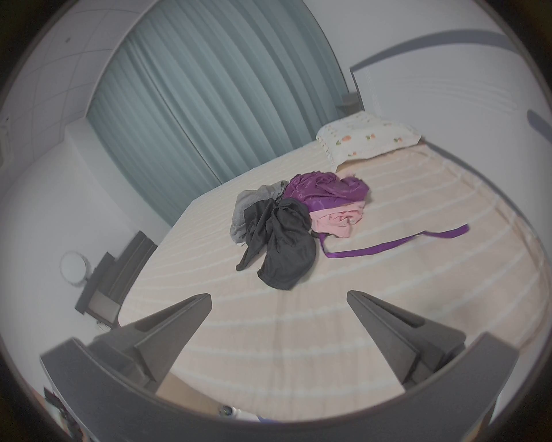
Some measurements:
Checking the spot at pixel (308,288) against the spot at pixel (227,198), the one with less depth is the spot at pixel (308,288).
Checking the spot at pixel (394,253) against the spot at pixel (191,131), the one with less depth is the spot at pixel (394,253).
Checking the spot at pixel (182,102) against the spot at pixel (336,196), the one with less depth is the spot at pixel (336,196).
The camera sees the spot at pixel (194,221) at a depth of 105.3 cm.
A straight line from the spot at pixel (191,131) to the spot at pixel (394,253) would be 195.7 cm long.
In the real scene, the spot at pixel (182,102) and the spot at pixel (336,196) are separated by 182.8 cm, point to point.
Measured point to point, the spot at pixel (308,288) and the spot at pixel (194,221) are 102.4 cm apart.
